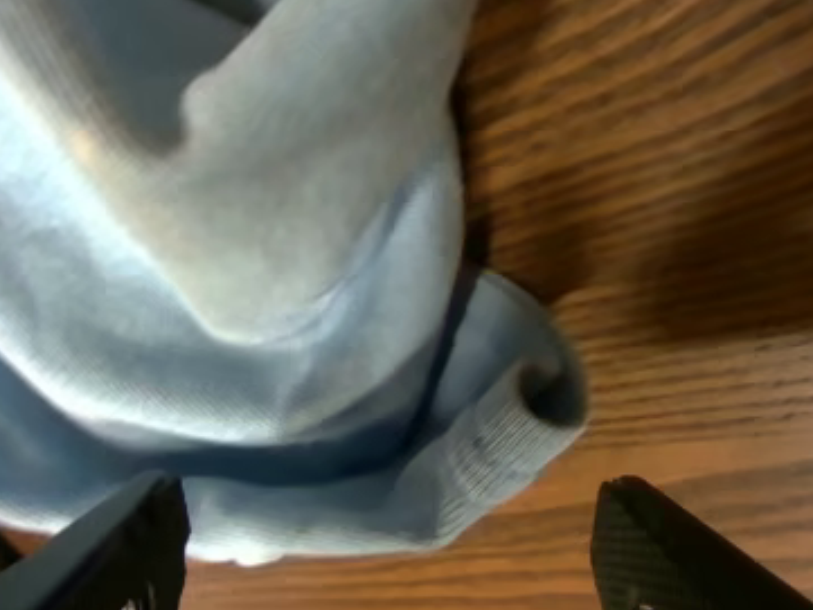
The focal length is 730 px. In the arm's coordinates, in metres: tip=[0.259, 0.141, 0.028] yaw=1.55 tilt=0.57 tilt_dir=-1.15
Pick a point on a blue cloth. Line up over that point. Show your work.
Blue cloth: pixel (115, 86)
Going straight down, the gripper lands at: (431, 443)
Gap right in the image ≈ -0.045 m
Gap up in the image ≈ 0.046 m
Image right, in the arm's axes = (cos(yaw), sin(yaw)) = (cos(1.55), sin(1.55)) = (0.021, 1.000)
Image up, in the arm's axes = (-sin(yaw), cos(yaw)) = (-1.000, 0.021)
Move = gap right × image right + gap up × image up = -0.045 × (0.021, 1.000) + 0.046 × (-1.000, 0.021) = (-0.047, -0.044) m
Target = tip + move = (0.259, 0.141) + (-0.047, -0.044) = (0.212, 0.097) m
Length of the move = √((-0.047)² + (-0.044)²) = 0.064 m
Lined up before the move (within 0.02 m)? 0.064 ≥ 0.02, so no
